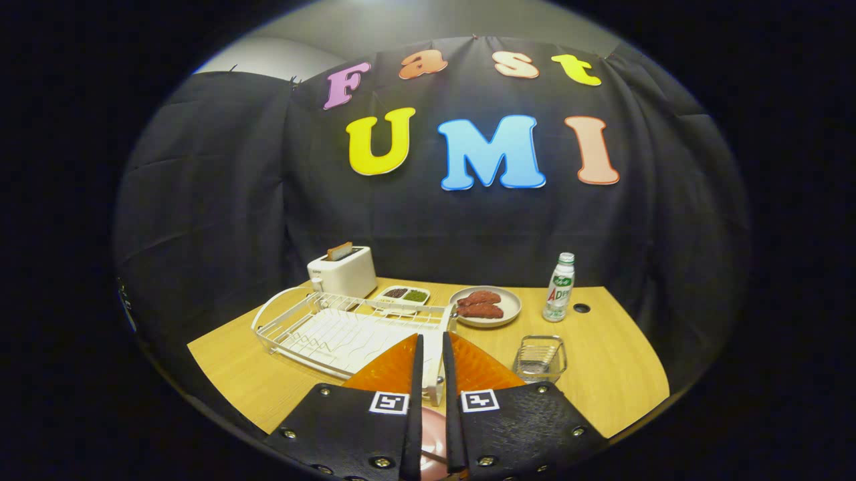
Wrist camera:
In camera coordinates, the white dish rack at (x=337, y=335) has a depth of 44.8 cm.
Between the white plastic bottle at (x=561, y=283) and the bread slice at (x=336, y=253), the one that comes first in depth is the white plastic bottle.
